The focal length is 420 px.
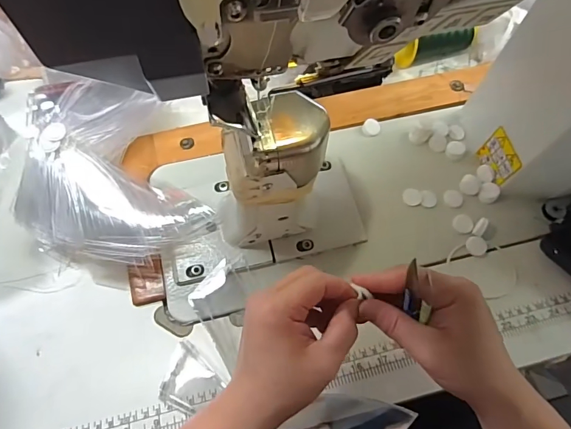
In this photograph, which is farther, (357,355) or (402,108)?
(402,108)

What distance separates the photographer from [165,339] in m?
0.402

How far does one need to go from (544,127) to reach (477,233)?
0.397 feet

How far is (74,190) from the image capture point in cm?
39.8

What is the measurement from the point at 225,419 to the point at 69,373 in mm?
188

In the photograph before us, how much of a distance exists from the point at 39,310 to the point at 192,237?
164mm

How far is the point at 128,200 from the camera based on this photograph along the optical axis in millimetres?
402

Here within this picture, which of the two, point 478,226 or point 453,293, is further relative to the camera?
point 478,226

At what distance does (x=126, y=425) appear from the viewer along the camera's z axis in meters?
0.369

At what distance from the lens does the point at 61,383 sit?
0.384 metres

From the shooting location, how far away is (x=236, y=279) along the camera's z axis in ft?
1.385

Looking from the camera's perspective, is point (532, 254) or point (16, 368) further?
point (532, 254)

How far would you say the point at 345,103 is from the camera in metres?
0.523

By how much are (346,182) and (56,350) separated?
1.091ft

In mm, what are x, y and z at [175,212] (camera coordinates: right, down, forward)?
(-110, -3, 424)

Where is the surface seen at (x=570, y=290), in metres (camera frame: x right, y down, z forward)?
(0.283, 0.076, 0.425)

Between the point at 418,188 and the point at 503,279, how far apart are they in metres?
0.126

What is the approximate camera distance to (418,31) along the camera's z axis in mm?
201

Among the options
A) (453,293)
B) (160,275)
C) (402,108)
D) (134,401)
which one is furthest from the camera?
(402,108)

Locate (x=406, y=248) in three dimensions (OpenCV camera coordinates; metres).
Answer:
(0.127, 0.036, 0.446)

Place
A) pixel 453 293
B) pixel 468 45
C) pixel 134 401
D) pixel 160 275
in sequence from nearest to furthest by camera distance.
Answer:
pixel 453 293 → pixel 134 401 → pixel 160 275 → pixel 468 45

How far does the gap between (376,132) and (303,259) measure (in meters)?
0.175

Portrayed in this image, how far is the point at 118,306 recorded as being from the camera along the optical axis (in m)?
0.417
